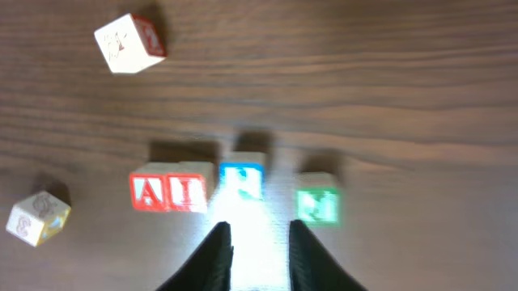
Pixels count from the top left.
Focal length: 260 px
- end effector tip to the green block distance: 4.0 inches
